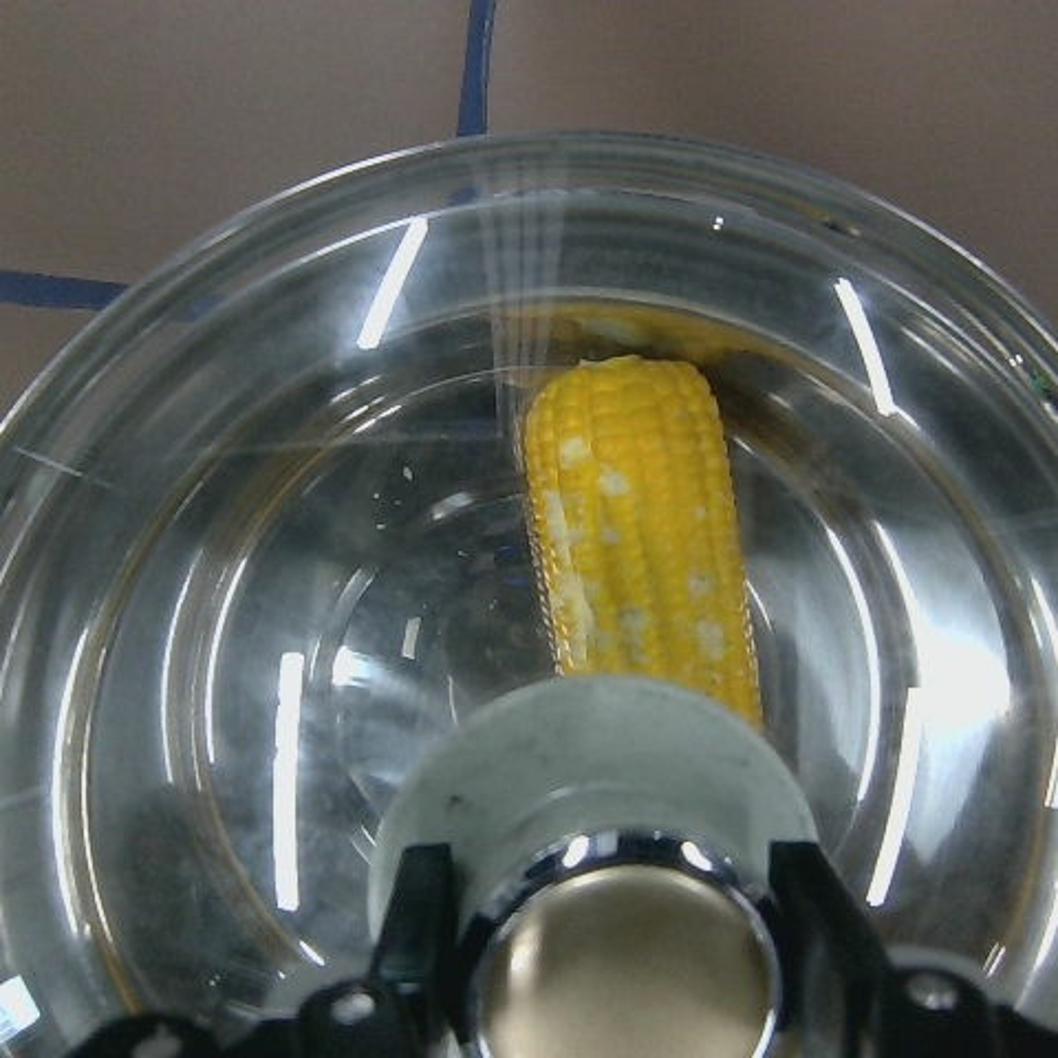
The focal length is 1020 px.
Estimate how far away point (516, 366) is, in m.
0.236
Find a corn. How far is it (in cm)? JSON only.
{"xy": [640, 532], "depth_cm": 23.4}
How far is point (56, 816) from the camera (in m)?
0.206
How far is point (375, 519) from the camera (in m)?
0.272
